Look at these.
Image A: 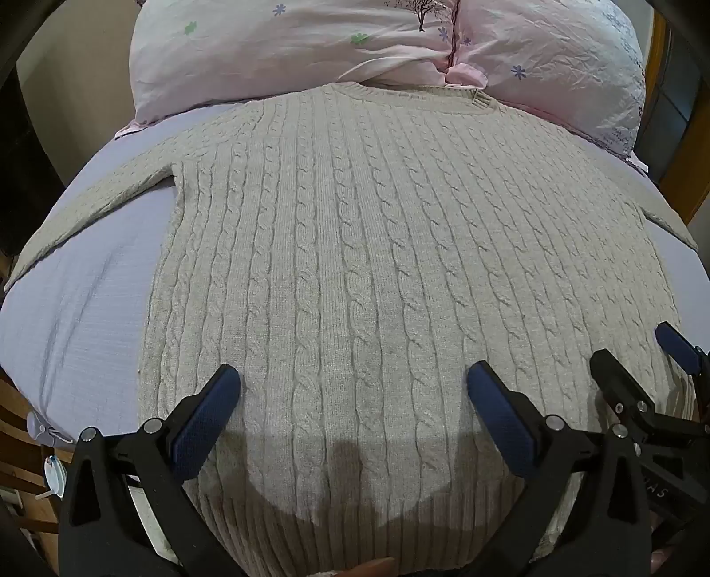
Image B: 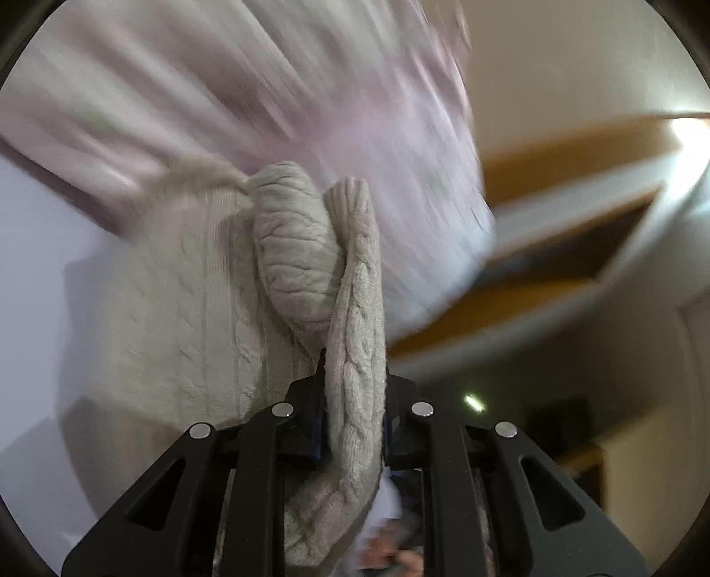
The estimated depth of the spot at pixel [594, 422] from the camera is 1.89 m.
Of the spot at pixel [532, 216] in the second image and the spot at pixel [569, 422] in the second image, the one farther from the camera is the spot at pixel [569, 422] in the second image.
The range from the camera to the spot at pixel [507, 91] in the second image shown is 0.48 m.
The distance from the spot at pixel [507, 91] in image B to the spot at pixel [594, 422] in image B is 2.73 m.
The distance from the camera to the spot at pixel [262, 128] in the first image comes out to 0.24 m.
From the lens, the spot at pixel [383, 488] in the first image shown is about 0.09 m away.
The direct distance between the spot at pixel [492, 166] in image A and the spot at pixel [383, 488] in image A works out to 0.25 m.
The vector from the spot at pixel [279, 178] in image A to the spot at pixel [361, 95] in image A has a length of 0.19 m.
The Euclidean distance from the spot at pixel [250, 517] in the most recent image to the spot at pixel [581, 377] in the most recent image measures 2.95 m.
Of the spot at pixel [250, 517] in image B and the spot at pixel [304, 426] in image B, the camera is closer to the spot at pixel [250, 517] in image B.
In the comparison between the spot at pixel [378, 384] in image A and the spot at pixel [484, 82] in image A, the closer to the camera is the spot at pixel [378, 384] in image A.
